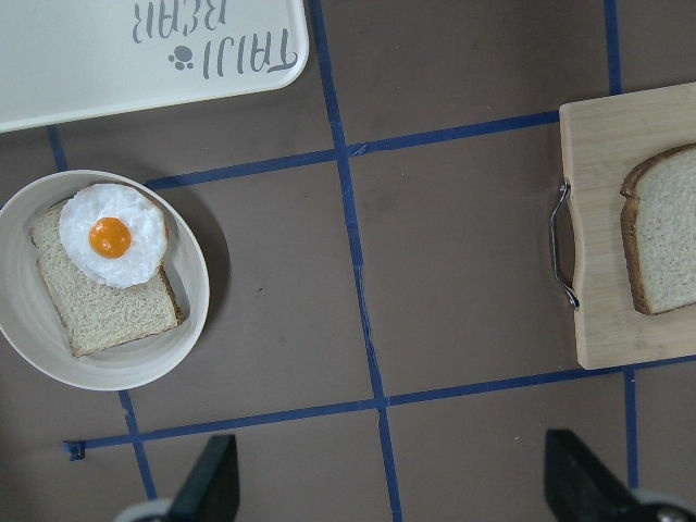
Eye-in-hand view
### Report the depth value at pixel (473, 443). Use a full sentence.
The distance between the lens and pixel (473, 443) is 19.4 inches.

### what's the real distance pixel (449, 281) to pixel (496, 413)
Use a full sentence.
In the real scene, pixel (449, 281) and pixel (496, 413) are separated by 5.5 inches, point to point.

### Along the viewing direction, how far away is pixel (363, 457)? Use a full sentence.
In this image, the depth of pixel (363, 457) is roughly 19.6 inches.

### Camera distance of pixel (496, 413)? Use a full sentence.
In camera coordinates, pixel (496, 413) has a depth of 19.2 inches.

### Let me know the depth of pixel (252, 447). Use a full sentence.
The image puts pixel (252, 447) at a depth of 19.7 inches.

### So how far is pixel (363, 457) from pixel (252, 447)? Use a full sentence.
The actual distance between pixel (363, 457) and pixel (252, 447) is close to 4.3 inches.

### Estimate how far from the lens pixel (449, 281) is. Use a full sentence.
The estimated depth of pixel (449, 281) from the camera is 18.1 inches.

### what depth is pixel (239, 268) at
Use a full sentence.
Pixel (239, 268) appears at a camera distance of 18.2 inches.

